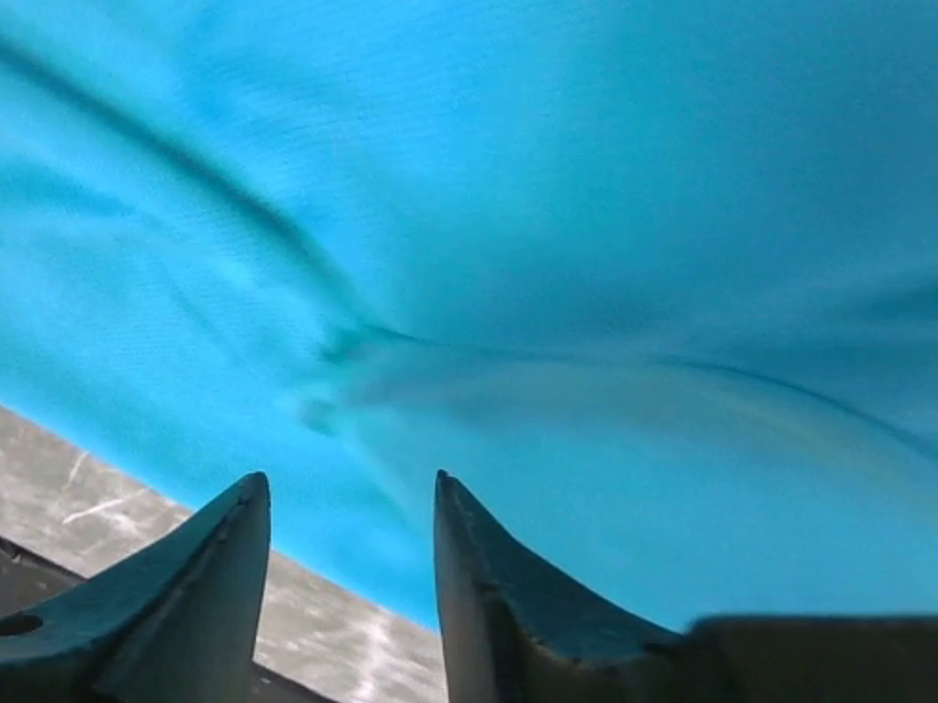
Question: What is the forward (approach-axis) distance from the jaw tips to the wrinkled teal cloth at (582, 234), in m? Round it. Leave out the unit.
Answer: 0.05

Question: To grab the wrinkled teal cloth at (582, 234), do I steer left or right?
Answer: right

